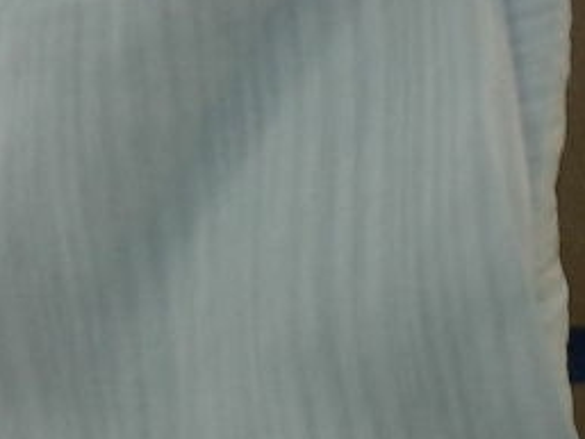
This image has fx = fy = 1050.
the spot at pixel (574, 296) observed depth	6.9 in
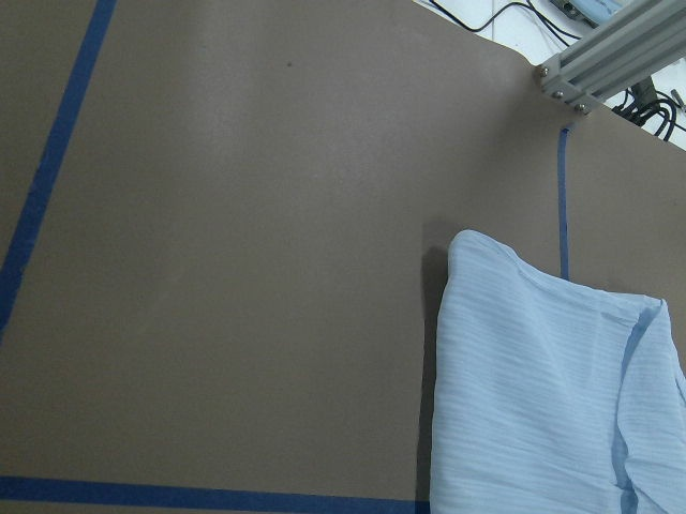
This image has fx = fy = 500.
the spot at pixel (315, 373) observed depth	12.1 in
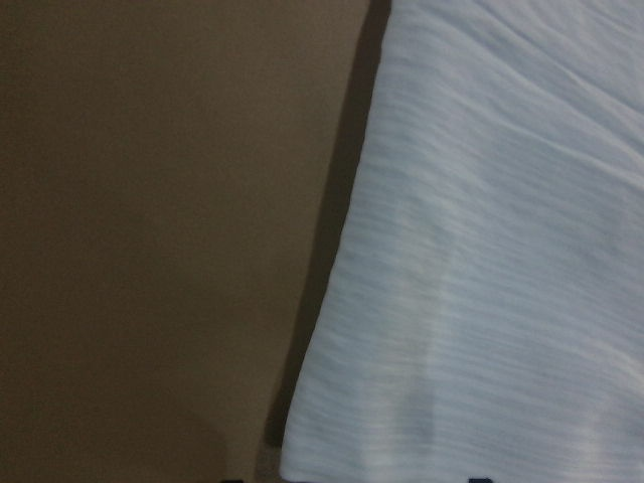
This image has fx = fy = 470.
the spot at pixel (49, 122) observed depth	5.2 in
